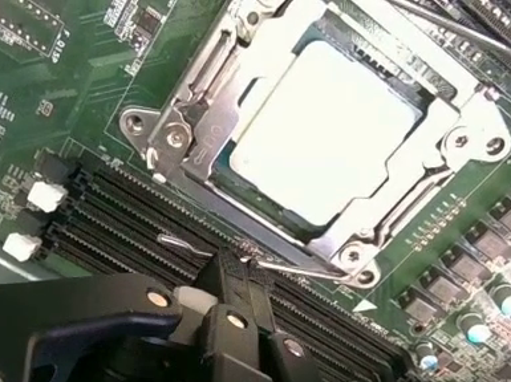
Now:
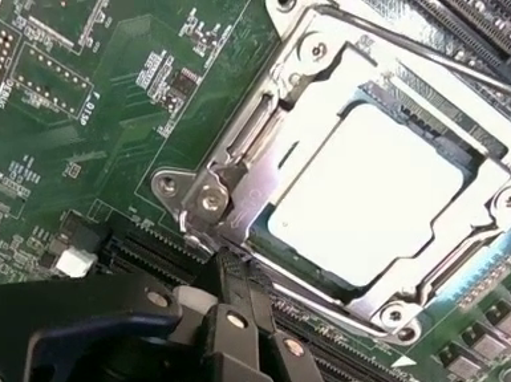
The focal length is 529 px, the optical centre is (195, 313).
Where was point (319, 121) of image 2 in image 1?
[274, 58]
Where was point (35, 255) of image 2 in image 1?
[10, 193]
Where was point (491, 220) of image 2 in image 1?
[443, 162]
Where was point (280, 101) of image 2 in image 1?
[238, 38]
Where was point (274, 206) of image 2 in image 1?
[235, 143]
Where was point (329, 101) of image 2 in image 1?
[283, 38]
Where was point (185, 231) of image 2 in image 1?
[152, 169]
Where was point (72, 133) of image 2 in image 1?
[44, 70]
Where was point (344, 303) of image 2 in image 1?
[304, 243]
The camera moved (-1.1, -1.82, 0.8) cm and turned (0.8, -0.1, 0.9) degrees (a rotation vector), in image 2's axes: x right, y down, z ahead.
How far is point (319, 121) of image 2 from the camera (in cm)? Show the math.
In image 1: (274, 58)
Lens distortion: small
Without the rotation = (274, 58) rotated by (-0.8, 0.1, -0.9) degrees = (270, 66)
Disparity in y = 66 − 121 = -55 px
Pixels from centre = 66 − 313 = -247 px
Depth = (focal length × move down − pixels from centre × move ahead) / disparity = (529 × (-1.82) − (-247) × 0.8) / (-55) = (-962.78 − (-197.6)) / (-55) = -765.18 / (-55) = 13.9 cm
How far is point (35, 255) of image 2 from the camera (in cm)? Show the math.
In image 1: (10, 193)
Lens distortion: small
Without the rotation = (10, 193) rotated by (-0.8, 0.1, -0.9) degrees = (10, 204)
Disparity in y = 204 − 255 = -51 px
Pixels from centre = 204 − 313 = -109 px
Depth = (focal length × move down − pixels from centre × move ahead) / disparity = (529 × (-1.82) − (-109) × 0.8) / (-51) = (-962.78 − (-87.2)) / (-51) = -875.58 / (-51) = 17.2 cm
